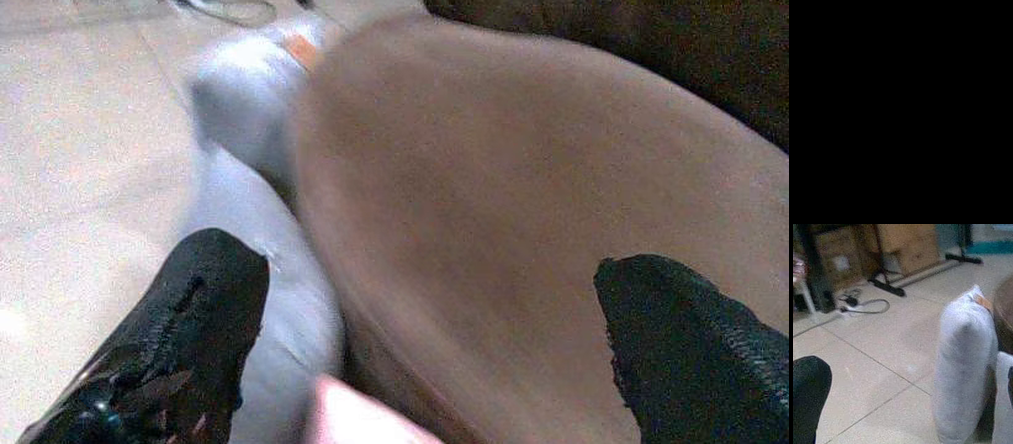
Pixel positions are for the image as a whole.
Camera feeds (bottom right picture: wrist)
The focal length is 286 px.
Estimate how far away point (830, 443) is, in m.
0.900
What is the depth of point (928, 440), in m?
0.846
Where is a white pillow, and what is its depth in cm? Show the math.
Pixel: (962, 367)
Endpoints: (934, 367), (988, 373)
Size in pixels = sqrt((988 - 934)**2 + (373 - 367)**2) = 54 px
True size ~ 13.4 cm
Distance from the camera = focal length * true size / size in pixels = 286 * 13.4 / 54 = 71.0 cm
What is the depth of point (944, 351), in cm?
67.6
